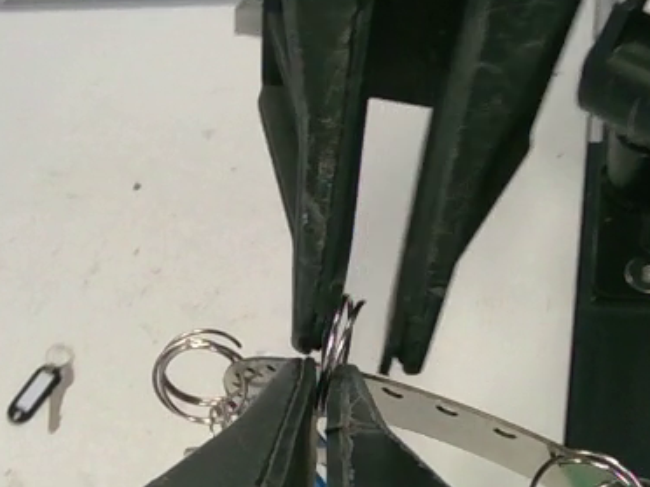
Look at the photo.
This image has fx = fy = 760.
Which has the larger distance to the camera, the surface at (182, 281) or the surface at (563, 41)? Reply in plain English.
The surface at (182, 281), I'd say.
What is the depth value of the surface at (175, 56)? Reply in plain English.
Somewhere near 30 inches.
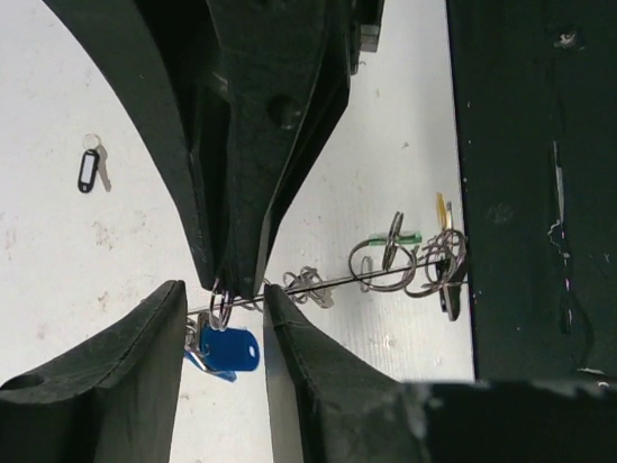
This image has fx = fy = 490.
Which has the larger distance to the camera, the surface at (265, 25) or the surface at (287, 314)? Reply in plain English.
The surface at (287, 314), I'd say.
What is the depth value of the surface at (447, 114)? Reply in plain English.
Somewhere near 16 inches.
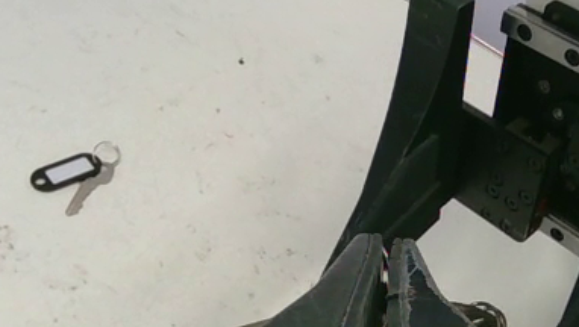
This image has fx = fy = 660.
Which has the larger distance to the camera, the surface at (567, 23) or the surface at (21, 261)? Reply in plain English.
The surface at (21, 261), I'd say.
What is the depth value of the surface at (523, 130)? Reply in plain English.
Somewhere near 9 inches.
